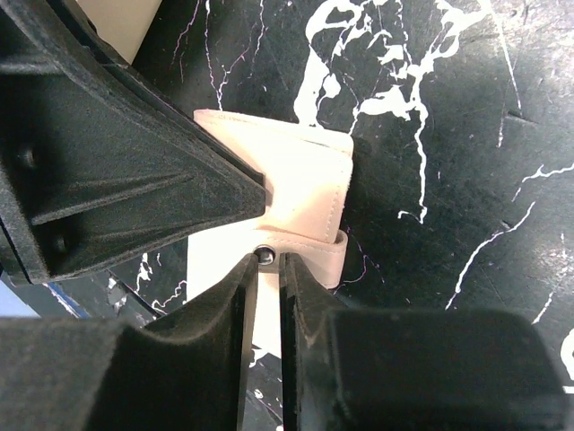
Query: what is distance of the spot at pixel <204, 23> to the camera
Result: around 15.7 cm
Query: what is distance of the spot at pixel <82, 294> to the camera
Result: around 29.5 cm
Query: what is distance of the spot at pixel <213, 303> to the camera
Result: around 8.8 cm
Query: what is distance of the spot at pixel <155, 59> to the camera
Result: around 17.7 cm
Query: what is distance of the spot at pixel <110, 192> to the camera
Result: around 10.9 cm
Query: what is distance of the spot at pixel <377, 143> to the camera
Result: around 13.7 cm
